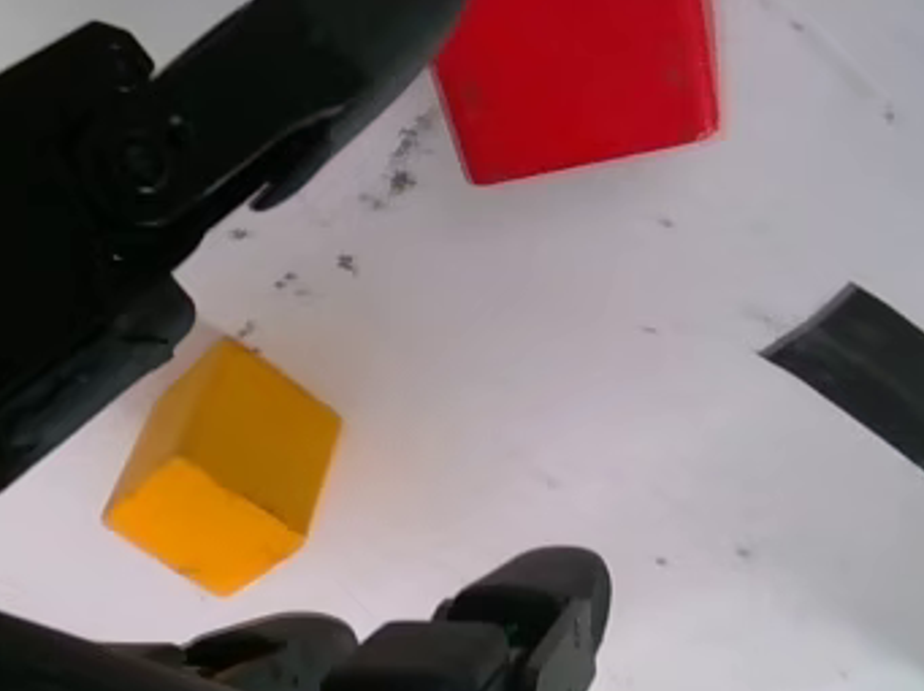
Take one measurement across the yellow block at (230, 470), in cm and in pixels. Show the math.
Physical size: about 6.6 cm
Endpoints: (169, 563), (291, 380)
Size in the image = sqrt((291 - 169)^2 + (563 - 380)^2) = 220 px
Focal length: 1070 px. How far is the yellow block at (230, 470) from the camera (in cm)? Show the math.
Depth = focal length * physical size / size in the image = 1070 * 6.6 / 220 = 32.1 cm
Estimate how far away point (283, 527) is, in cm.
30.3
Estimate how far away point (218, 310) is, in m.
0.31
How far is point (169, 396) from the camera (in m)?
0.33
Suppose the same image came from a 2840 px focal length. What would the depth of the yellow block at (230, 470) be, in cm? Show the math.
Depth = focal length * physical size / size in the image = 2840 * 6.6 / 220 = 85.2 cm
